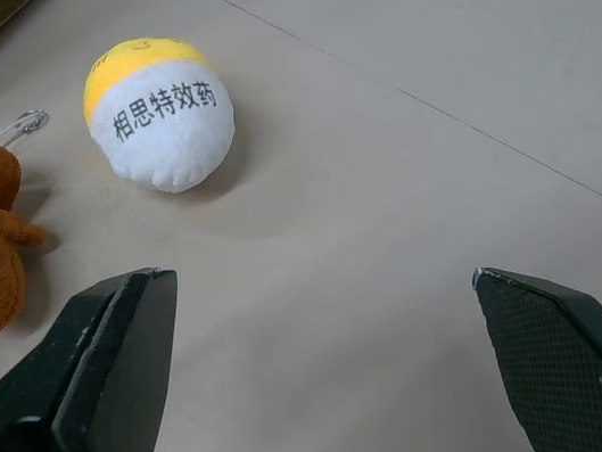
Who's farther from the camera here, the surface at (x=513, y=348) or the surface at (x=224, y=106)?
surface at (x=224, y=106)

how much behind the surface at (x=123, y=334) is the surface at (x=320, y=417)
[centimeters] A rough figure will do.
7

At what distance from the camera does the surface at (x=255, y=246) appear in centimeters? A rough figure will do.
19

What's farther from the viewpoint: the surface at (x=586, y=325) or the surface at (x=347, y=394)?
surface at (x=347, y=394)

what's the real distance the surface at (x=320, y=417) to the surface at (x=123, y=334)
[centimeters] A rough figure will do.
9

